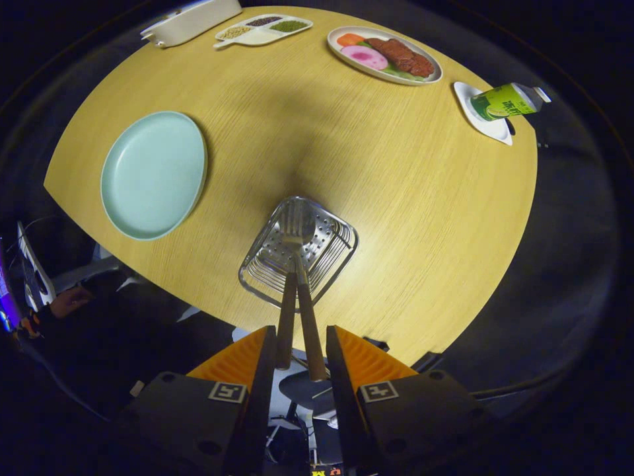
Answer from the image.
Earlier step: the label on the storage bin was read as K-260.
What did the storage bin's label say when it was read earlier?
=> The storage bin's label was read as K-260.
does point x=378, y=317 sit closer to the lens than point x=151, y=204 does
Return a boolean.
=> False
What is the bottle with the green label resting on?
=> It is resting on a small white dish near the edge of the table.
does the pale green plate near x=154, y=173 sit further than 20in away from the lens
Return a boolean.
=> False
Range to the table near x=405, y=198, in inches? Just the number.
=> 10.5
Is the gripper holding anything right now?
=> Yes, it seems to have a utensil with long brown handles between its jaws.
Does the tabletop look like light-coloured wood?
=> Yes, it does.
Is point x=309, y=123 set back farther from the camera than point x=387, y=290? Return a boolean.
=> False
